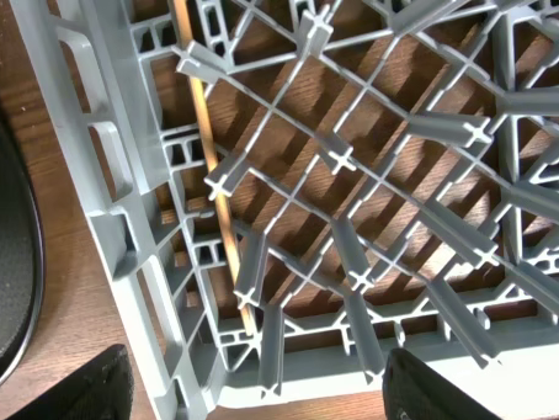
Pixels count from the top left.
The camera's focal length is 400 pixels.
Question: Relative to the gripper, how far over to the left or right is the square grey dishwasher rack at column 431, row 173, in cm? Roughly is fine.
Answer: 11 centimetres to the right, more or less.

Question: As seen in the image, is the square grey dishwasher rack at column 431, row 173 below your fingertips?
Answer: No.

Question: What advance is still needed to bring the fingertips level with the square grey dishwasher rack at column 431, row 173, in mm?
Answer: Approx. 170 millimetres.

